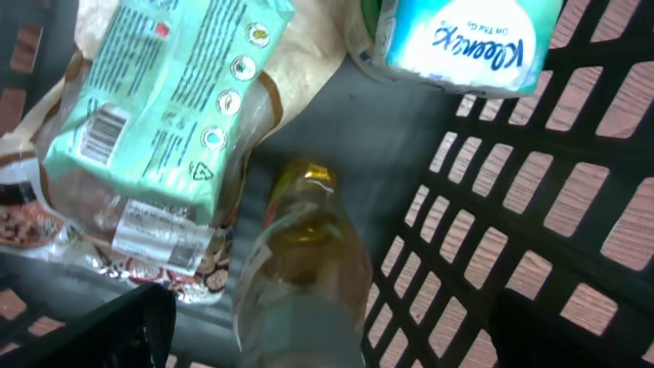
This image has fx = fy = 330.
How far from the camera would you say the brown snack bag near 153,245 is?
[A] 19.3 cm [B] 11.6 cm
A
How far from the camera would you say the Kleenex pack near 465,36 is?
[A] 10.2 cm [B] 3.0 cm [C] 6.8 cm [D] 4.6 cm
A
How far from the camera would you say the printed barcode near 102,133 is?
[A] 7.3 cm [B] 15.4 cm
B
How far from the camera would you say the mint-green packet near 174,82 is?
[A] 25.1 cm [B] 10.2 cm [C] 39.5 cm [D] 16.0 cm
D
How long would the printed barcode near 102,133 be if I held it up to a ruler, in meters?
0.026 m
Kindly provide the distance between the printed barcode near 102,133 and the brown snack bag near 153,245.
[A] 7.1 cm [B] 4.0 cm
A
